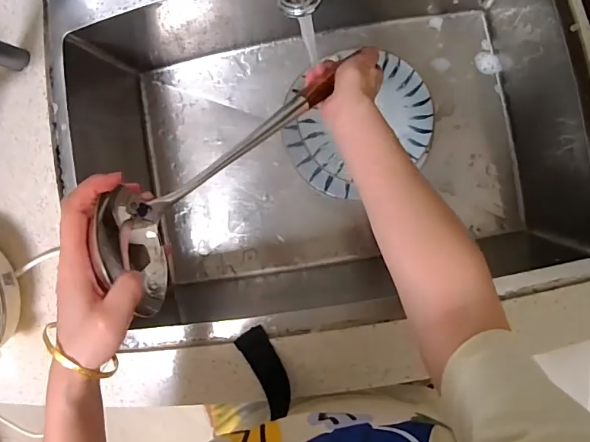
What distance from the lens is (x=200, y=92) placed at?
0.678 m

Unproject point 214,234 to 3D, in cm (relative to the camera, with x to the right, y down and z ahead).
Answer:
(-11.8, 2.0, 68.9)

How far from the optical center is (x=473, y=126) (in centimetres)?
64.5

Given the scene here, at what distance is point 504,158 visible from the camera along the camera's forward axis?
2.073ft

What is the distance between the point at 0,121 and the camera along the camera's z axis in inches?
19.41

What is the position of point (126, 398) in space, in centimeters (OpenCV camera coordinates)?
(-19.8, 21.1, 50.6)

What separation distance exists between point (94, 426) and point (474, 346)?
280mm

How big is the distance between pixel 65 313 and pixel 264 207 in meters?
0.425

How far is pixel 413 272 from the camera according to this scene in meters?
0.340

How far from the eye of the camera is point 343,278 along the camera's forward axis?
672 mm

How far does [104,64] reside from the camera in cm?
56.3

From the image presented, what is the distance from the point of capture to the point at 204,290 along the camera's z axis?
70.4 cm

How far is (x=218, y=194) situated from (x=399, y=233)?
386 millimetres

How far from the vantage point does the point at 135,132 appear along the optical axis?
0.664 metres

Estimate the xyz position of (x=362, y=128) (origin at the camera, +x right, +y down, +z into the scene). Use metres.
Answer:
(0.059, -0.080, 0.402)
